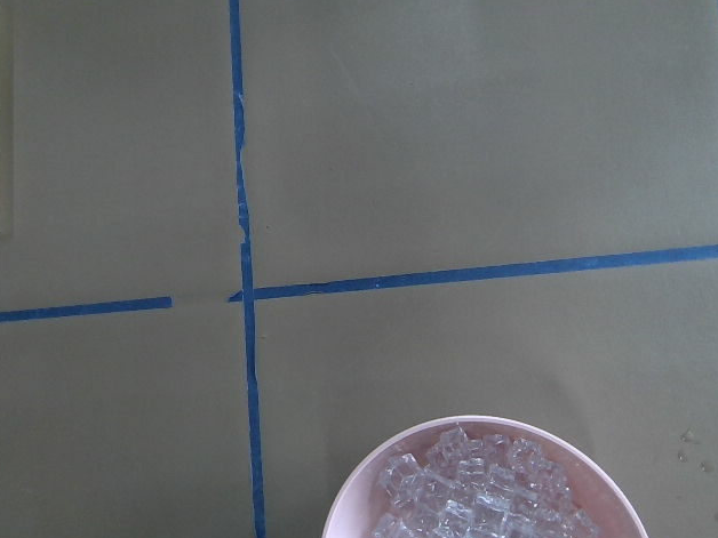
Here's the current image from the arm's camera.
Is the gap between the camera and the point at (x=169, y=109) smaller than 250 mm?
no

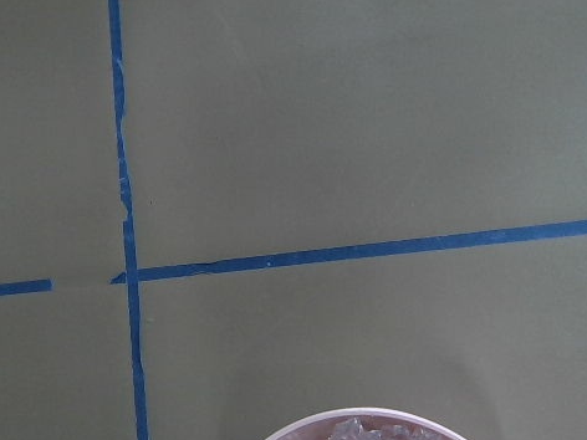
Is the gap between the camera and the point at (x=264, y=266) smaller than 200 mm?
no

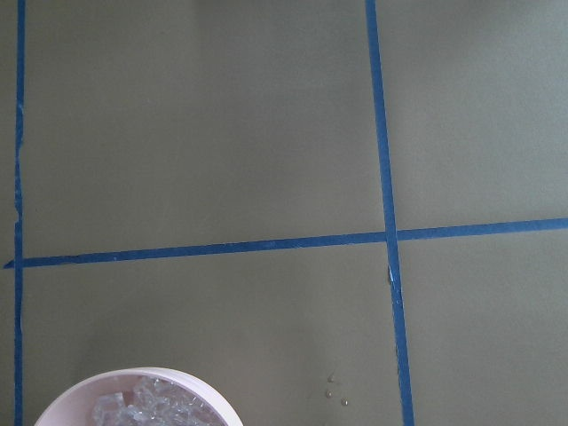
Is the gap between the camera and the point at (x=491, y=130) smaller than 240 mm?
no

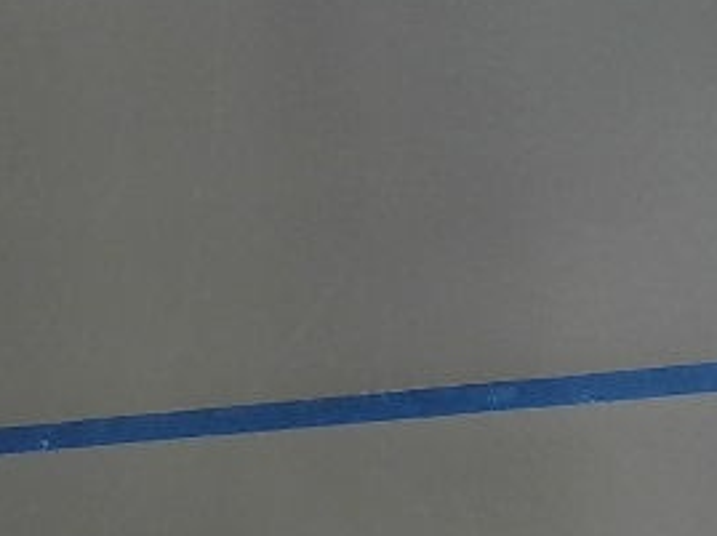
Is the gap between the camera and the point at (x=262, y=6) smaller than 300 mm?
no

